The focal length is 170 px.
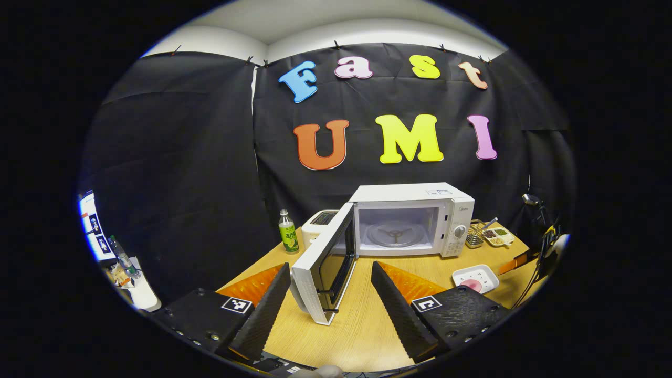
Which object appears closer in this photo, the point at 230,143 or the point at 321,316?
the point at 321,316

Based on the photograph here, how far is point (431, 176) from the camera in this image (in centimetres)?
76.7

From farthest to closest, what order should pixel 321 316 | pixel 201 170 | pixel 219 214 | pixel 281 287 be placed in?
pixel 219 214
pixel 201 170
pixel 321 316
pixel 281 287

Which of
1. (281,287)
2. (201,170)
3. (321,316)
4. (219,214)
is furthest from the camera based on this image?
(219,214)

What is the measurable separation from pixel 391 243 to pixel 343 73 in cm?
102.4

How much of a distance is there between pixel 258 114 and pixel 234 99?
197 mm

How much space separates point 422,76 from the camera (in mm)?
657

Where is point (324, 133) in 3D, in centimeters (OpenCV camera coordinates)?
(-5.9, -34.9, 83.4)

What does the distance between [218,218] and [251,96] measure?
82.1 cm

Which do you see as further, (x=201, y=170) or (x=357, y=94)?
(x=357, y=94)

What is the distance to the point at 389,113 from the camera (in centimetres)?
75.9

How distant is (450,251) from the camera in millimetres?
429

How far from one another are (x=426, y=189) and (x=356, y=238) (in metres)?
0.322

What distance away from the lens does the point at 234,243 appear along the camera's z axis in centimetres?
75.6

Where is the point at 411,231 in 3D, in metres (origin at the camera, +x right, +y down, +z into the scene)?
(0.298, 0.178, 0.589)

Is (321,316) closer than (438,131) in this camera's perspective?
Yes

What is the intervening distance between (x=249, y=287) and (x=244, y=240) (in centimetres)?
87.4

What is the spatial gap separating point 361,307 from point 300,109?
3.362 feet

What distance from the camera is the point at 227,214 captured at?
73.2 cm

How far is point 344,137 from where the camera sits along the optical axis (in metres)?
0.823

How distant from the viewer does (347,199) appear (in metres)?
0.860

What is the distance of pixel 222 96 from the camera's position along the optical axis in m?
0.616

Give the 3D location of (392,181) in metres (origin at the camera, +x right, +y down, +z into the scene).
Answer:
(0.295, -0.059, 0.824)
